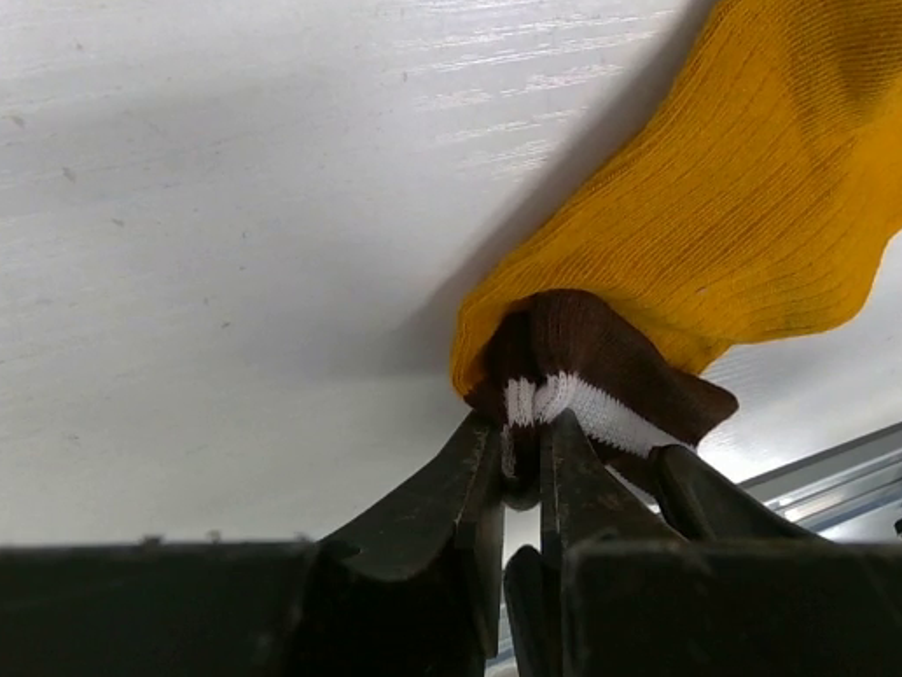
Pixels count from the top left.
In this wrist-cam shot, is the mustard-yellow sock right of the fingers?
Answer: yes
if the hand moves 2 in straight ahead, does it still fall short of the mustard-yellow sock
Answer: no
